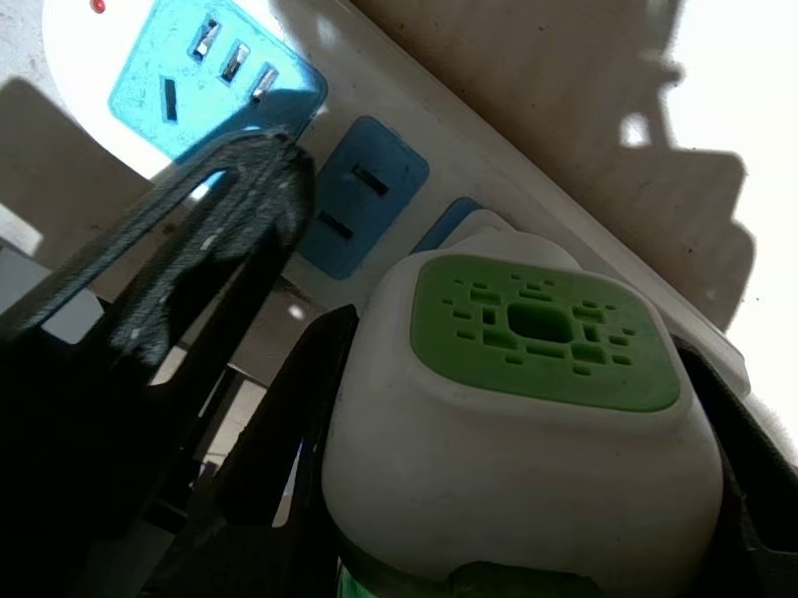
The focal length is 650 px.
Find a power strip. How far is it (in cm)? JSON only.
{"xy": [405, 171], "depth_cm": 13.4}
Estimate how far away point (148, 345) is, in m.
0.119
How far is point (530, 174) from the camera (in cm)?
14.2
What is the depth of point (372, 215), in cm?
13.8
